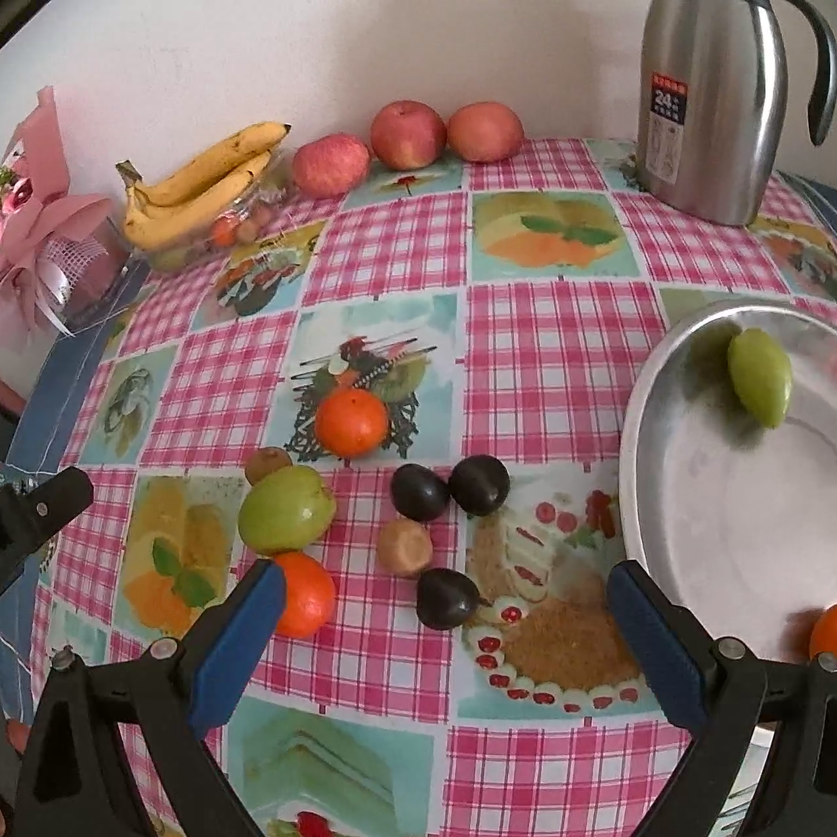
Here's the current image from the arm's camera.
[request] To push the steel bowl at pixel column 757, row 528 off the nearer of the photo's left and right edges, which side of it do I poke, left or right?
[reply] left
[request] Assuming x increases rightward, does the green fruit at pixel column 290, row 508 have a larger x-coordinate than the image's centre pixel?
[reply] no
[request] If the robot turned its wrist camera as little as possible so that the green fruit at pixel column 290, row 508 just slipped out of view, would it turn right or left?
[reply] right
